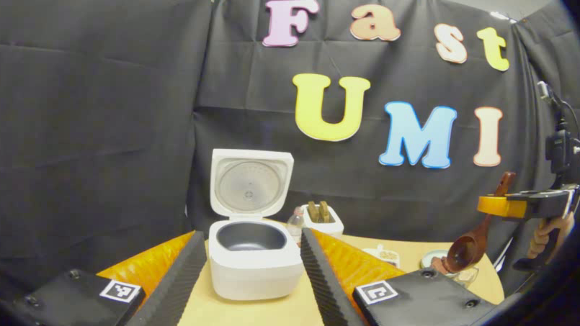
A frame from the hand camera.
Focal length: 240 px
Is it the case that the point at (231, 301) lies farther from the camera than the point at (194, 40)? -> nope
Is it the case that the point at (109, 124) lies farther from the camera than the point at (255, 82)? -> nope
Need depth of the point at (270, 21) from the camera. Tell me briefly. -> Roughly 102.9 centimeters.
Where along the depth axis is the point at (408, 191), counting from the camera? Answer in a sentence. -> That's 99.3 centimeters.
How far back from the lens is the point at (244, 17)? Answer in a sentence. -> It's about 105.5 centimeters away.
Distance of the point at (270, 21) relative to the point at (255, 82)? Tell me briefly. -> Around 42.5 centimeters, point to point.
